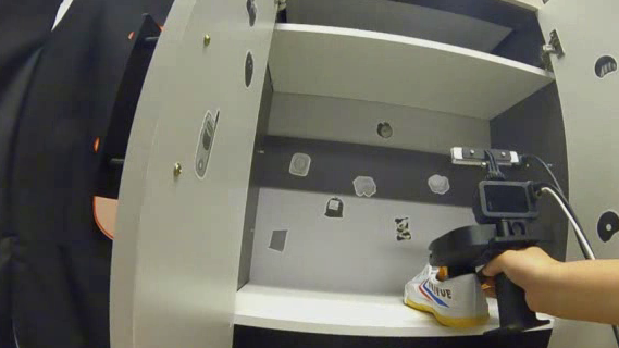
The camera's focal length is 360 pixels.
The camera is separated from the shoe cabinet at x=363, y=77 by 0.626 meters.
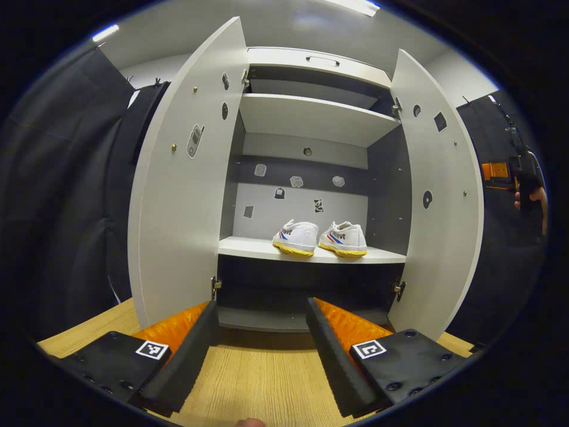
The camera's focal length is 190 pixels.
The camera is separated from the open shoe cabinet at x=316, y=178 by 0.717 meters.
